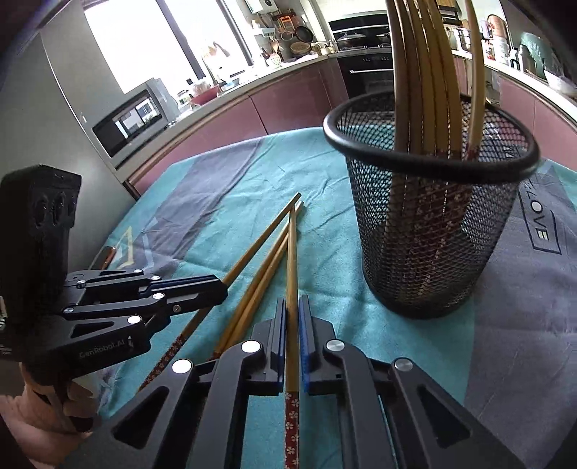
Operator: Less than 33cm from the camera: is that where the microwave at pixel (133, 123) is? (Y/N)
Robot: N
Operator: Taking depth into account, what's the distance between pixel (274, 223) and the microwave at pixel (133, 123)?
Robot: 87.5cm
Operator: Is it the case that pixel (166, 228) is closer to the camera than pixel (274, 223)? (Y/N)
Robot: N
